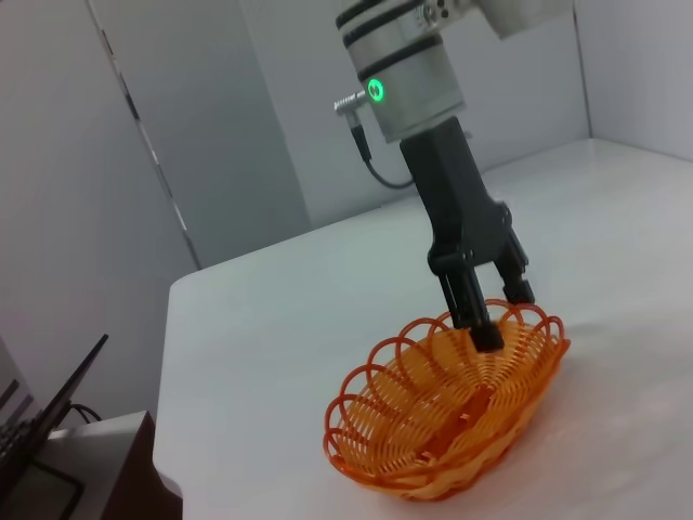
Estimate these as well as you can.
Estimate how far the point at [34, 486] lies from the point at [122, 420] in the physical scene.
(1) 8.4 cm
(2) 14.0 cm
2
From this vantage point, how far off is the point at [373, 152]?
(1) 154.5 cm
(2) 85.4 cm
2
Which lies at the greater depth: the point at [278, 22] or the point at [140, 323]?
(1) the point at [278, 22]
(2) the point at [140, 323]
2
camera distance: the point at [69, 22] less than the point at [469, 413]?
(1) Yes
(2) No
2
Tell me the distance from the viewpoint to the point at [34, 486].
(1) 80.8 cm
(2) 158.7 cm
1
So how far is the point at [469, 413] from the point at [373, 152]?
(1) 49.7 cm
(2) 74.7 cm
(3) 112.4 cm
1
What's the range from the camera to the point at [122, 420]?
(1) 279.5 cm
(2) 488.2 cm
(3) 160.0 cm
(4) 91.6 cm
4
